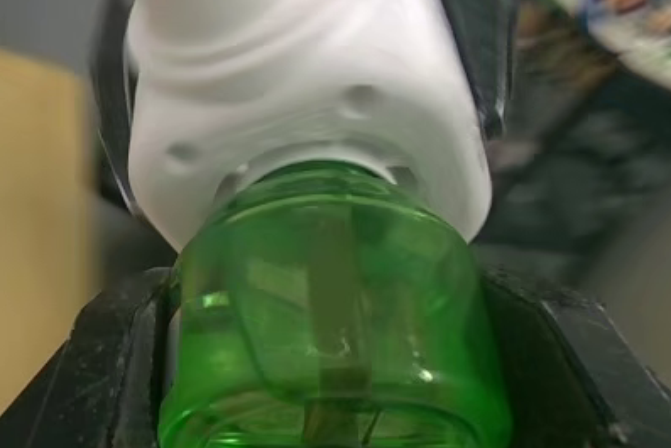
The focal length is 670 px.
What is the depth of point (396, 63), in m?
0.087
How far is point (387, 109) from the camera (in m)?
0.090
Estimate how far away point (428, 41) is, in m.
0.091
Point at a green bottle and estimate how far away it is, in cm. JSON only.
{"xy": [337, 382], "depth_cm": 6.7}
